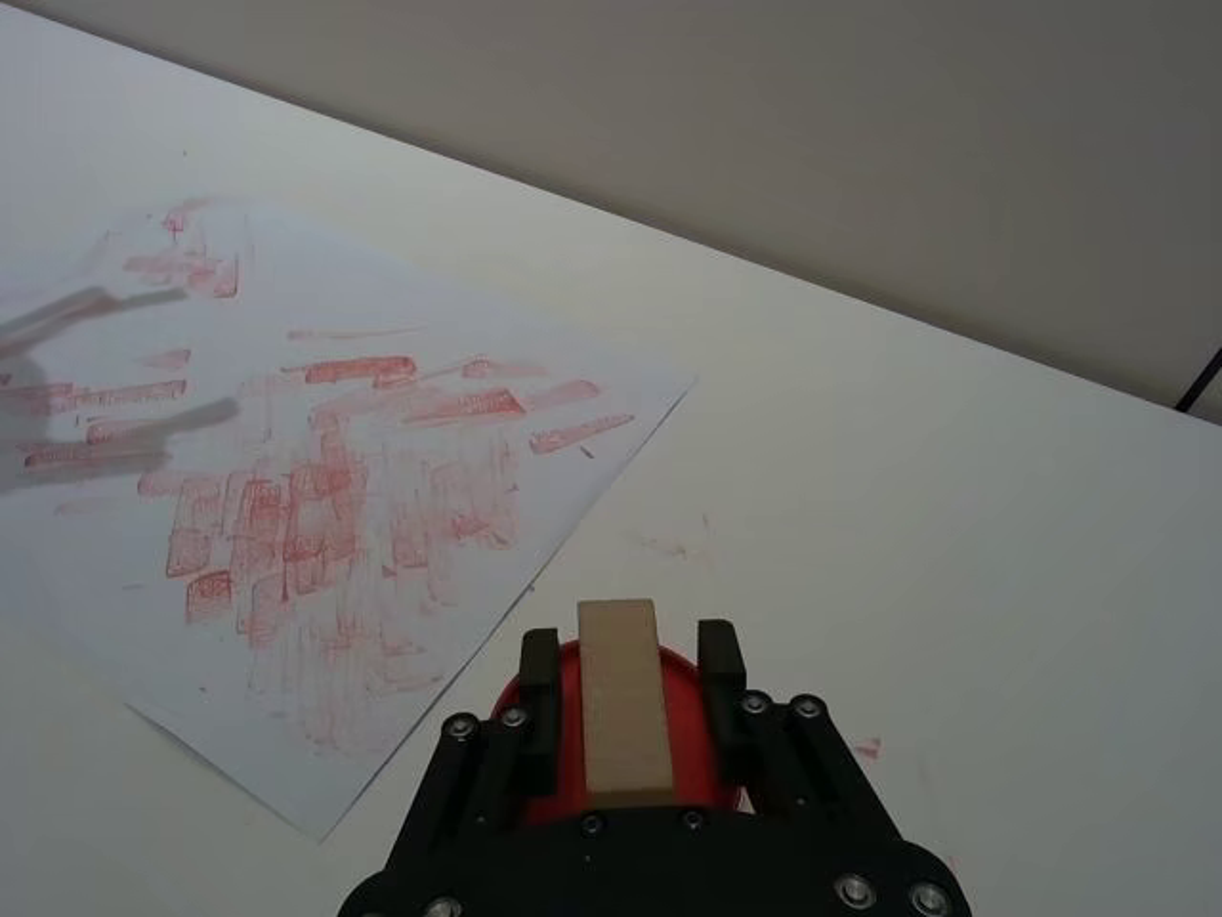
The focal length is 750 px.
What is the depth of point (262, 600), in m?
0.219
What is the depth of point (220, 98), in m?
0.461
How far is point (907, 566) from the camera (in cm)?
24.8
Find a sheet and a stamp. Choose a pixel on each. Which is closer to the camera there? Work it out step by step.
Sheet: pixel (344, 497), depth ≈ 24.8 cm
Stamp: pixel (623, 700), depth ≈ 14.4 cm
Compare the depths: 14.4 < 24.8
Closer: stamp
